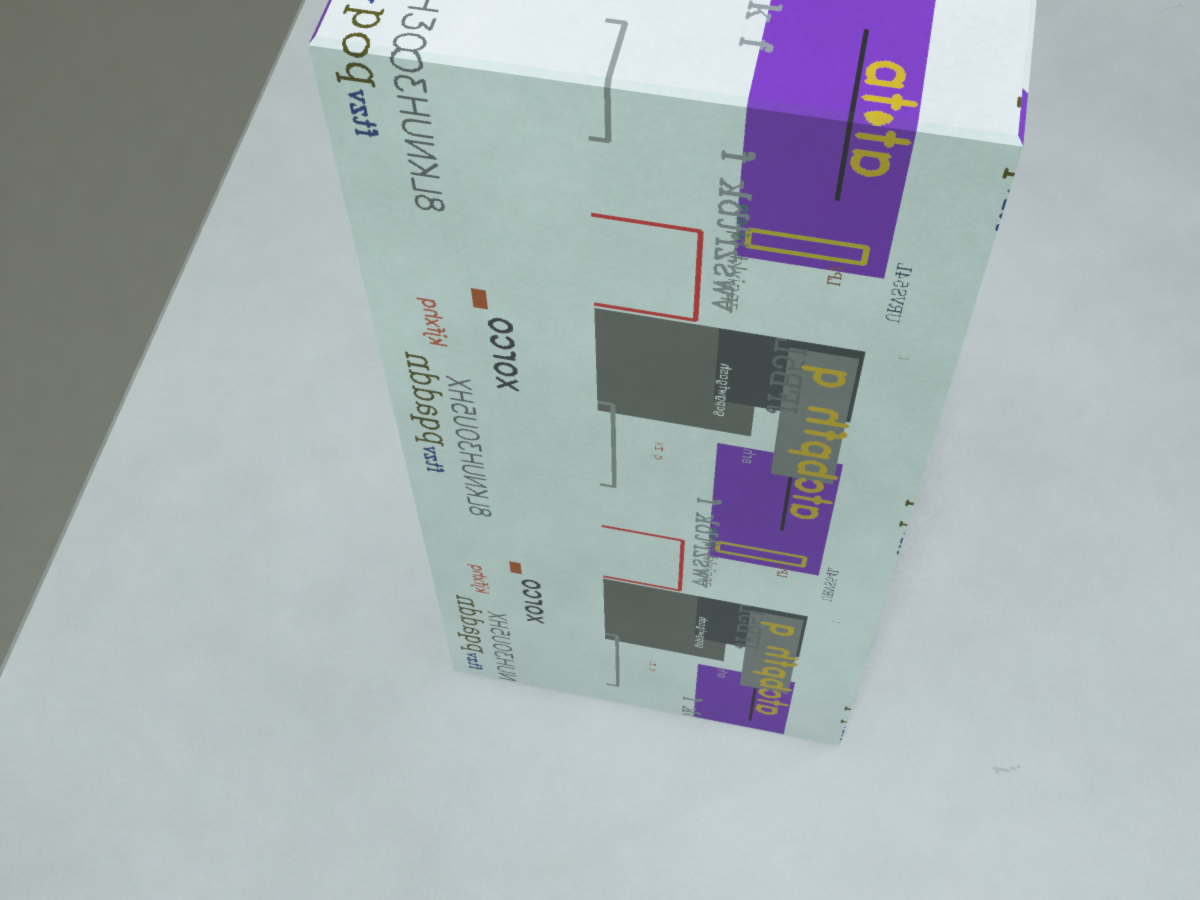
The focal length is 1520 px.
1. Given 10 centimeters, is the surface at x=965, y=323 nearer the camera than that? (yes/no)
no
2. what is distance of the box at x=672, y=317 to the camera
Somewhere near 20.7 centimeters.
3. Check which of the surface at x=621, y=589 and the surface at x=844, y=409 is farther from the camera.
The surface at x=621, y=589 is deeper.
4. How far back from the lens is the surface at x=662, y=279?
The surface at x=662, y=279 sits about 20.0 centimeters away.
5. At what distance from the camera does the surface at x=555, y=769 appear?
It's 31.4 centimeters away.
6. Depth-wise, the surface at x=948, y=289 or the surface at x=601, y=527: which comes first?
Closer: the surface at x=948, y=289
7. Let me check the distance from the surface at x=621, y=589 to the box at x=672, y=317.
Best guess: 8.3 centimeters.
8. need distance the surface at x=601, y=527 to the surface at x=948, y=289
Roughly 8.9 centimeters.
